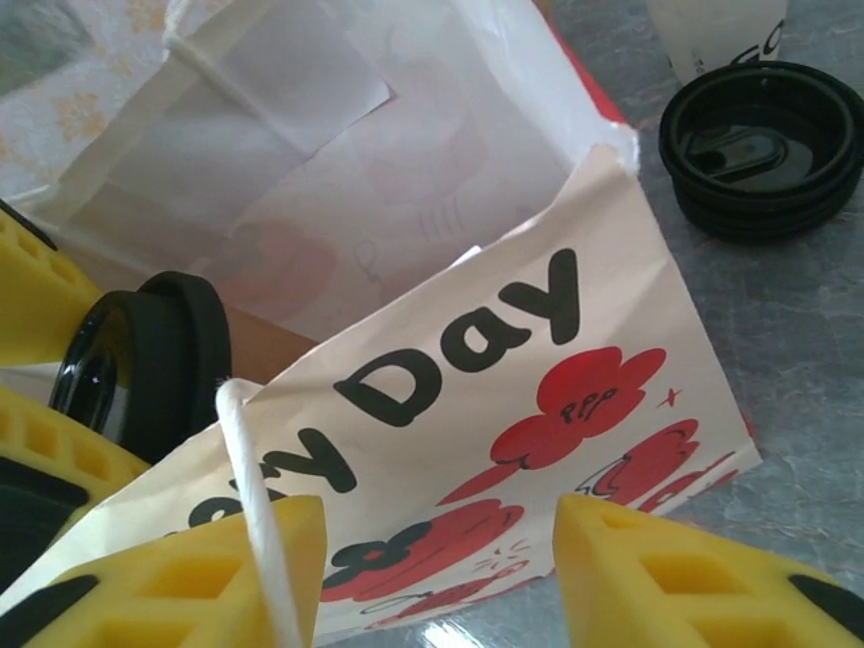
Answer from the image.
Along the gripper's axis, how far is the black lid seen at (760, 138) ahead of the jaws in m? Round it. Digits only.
0.22
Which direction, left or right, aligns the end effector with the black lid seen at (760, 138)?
right
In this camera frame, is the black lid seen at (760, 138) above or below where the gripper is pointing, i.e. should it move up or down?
up
